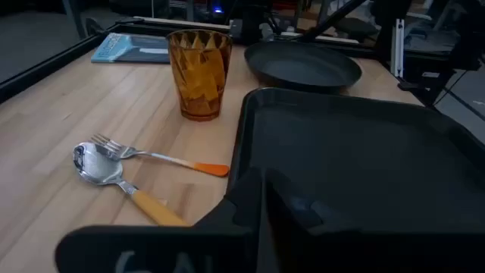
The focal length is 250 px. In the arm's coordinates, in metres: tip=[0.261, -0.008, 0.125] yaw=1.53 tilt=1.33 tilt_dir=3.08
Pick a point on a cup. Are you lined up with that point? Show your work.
Cup: pixel (195, 53)
Going straight down, the gripper lands: below the image
Offset right in the image ~ -0.072 m
Offset up in the image ~ 0.235 m
Image right, in the arm's axes = (cos(yaw), sin(yaw)) = (cos(1.53), sin(1.53)) = (0.041, 0.999)
Image up, in the arm's axes = (-sin(yaw), cos(yaw)) = (-0.999, 0.041)
Move = offset right * image right + offset up * image up = -0.072 * (0.041, 0.999) + 0.235 * (-0.999, 0.041) = (-0.238, -0.062) m
Target = tip + move = (0.261, -0.008) + (-0.238, -0.062) = (0.023, -0.070) m
Distance to move = sqrt((-0.238)**2 + (-0.062)**2) = 0.246 m
Lined up (within 0.02 m)? 0.246 >= 0.02, so no
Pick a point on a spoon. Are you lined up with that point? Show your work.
Spoon: pixel (98, 165)
Going straight down, the gripper lands: below the image
Offset right in the image ~ -0.158 m
Offset up in the image ~ 0.118 m
Image right, in the arm's axes = (cos(yaw), sin(yaw)) = (cos(1.53), sin(1.53)) = (0.041, 0.999)
Image up, in the arm's axes = (-sin(yaw), cos(yaw)) = (-0.999, 0.041)
Move = offset right * image right + offset up * image up = -0.158 * (0.041, 0.999) + 0.118 * (-0.999, 0.041) = (-0.124, -0.153) m
Target = tip + move = (0.261, -0.008) + (-0.124, -0.153) = (0.137, -0.161) m
Distance to move = sqrt((-0.124)**2 + (-0.153)**2) = 0.197 m
Lined up (within 0.02 m)? 0.197 >= 0.02, so no
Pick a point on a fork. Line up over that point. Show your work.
Fork: pixel (125, 152)
Going straight down, the gripper lands: below the image
Offset right in the image ~ -0.148 m
Offset up in the image ~ 0.158 m
Image right, in the arm's axes = (cos(yaw), sin(yaw)) = (cos(1.53), sin(1.53)) = (0.041, 0.999)
Image up, in the arm's axes = (-sin(yaw), cos(yaw)) = (-0.999, 0.041)
Move = offset right * image right + offset up * image up = -0.148 * (0.041, 0.999) + 0.158 * (-0.999, 0.041) = (-0.164, -0.141) m
Target = tip + move = (0.261, -0.008) + (-0.164, -0.141) = (0.097, -0.149) m
Distance to move = sqrt((-0.164)**2 + (-0.141)**2) = 0.216 m
Lined up before the move (within 0.02 m)? 0.216 >= 0.02, so no
